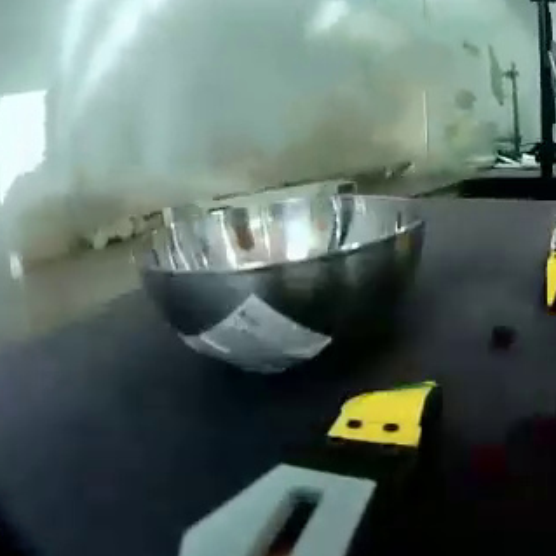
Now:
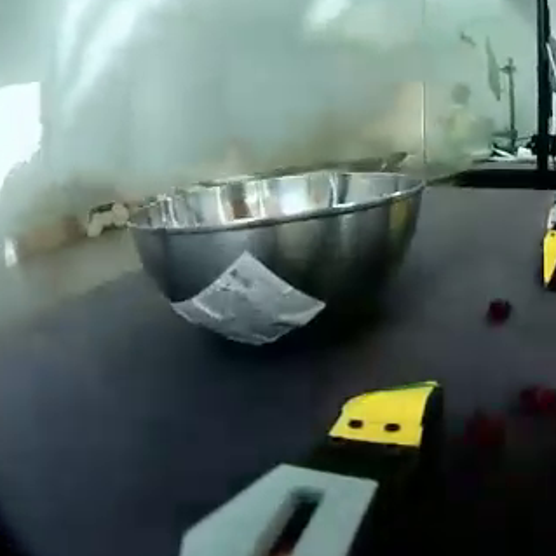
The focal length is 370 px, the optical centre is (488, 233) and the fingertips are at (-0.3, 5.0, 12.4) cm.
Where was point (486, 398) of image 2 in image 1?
[491, 425]
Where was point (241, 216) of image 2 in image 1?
[245, 249]
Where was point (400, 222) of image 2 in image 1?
[404, 253]
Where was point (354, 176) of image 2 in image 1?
[357, 201]
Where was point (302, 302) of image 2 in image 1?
[308, 337]
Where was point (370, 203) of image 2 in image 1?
[372, 242]
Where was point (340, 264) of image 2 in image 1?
[347, 291]
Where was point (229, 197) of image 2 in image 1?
[232, 223]
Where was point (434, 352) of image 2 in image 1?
[440, 378]
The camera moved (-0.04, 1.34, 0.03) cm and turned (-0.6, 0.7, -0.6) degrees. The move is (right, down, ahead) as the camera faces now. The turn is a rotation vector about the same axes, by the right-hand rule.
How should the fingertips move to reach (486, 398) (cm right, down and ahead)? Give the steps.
Match in image 1: (491, 425)
Lens distortion: too large to triangulate
Depth by eye ≈ 16.0 cm
Right of the camera ≈ -0.1 cm
Down from the camera ≈ 7.7 cm
From the fingertips = (right, down, depth) − fingertips = (-0.1, 7.7, 16.0) − (-0.3, 5.0, 12.4) = (0.2, 2.7, 3.6) cm
Between the fingers? no
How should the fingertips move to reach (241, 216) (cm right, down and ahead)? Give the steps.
Match in image 1: (245, 249)
Lens distortion: too large to triangulate
Depth by eye ≈ 24.3 cm
Right of the camera ≈ -19.4 cm
Down from the camera ≈ -1.3 cm
From the fingertips = (right, down, depth) − fingertips = (-19.4, -1.3, 24.3) − (-0.3, 5.0, 12.4) = (-19.1, -6.3, 11.9) cm
Between the fingers? no
